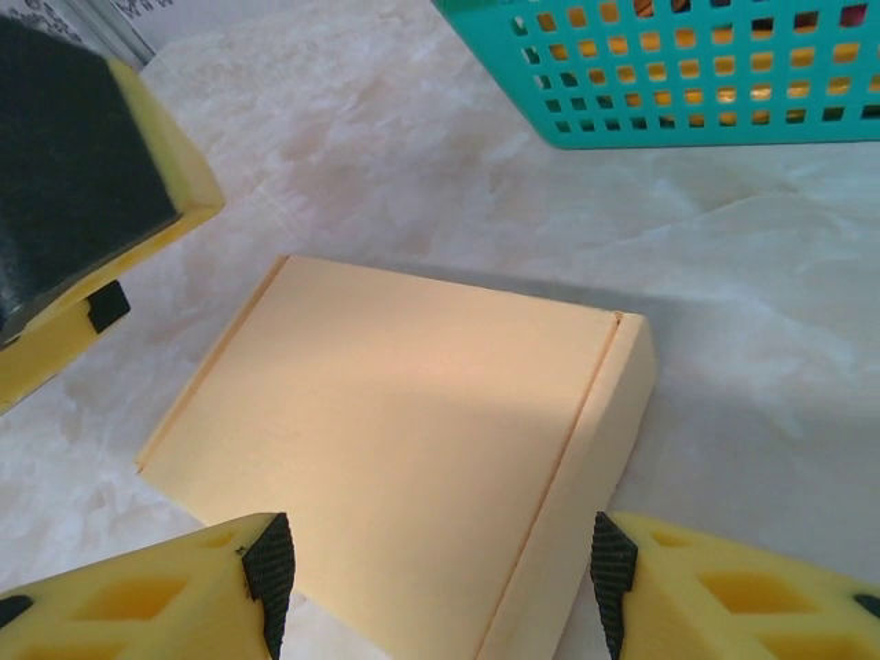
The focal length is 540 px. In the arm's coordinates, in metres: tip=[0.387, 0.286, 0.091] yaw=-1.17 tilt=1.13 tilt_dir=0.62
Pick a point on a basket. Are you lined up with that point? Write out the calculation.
Basket: at (602, 74)
Going straight down, the gripper lands at: (512, 583)
Gap right in the picture ~ 0.052 m
Gap up in the picture ~ 0.170 m
Picture right, in the arm's axes = (cos(yaw), sin(yaw)) = (cos(-1.17), sin(-1.17)) = (0.390, -0.921)
Picture up, in the arm's axes = (-sin(yaw), cos(yaw)) = (0.921, 0.390)
Move = gap right * picture right + gap up * picture up = 0.052 * (0.390, -0.921) + 0.170 * (0.921, 0.390) = (0.177, 0.018) m
Target = tip + move = (0.387, 0.286) + (0.177, 0.018) = (0.564, 0.304) m
Length of the move = sqrt(0.177**2 + 0.018**2) = 0.178 m
Lined up (within 0.02 m)? 0.178 >= 0.02, so no
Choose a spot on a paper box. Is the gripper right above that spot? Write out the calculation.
Paper box: at (437, 432)
Going straight down, the gripper lands at: (512, 583)
Gap right in the picture ~ -0.017 m
Gap up in the picture ~ 0.040 m
Picture right, in the arm's axes = (cos(yaw), sin(yaw)) = (cos(-1.17), sin(-1.17)) = (0.390, -0.921)
Picture up, in the arm's axes = (-sin(yaw), cos(yaw)) = (0.921, 0.390)
Move = gap right * picture right + gap up * picture up = -0.017 * (0.390, -0.921) + 0.040 * (0.921, 0.390) = (0.030, 0.031) m
Target = tip + move = (0.387, 0.286) + (0.030, 0.031) = (0.417, 0.317) m
Length of the move = sqrt(0.030**2 + 0.031**2) = 0.043 m
Lined up (within 0.02 m)? 0.043 >= 0.02, so no
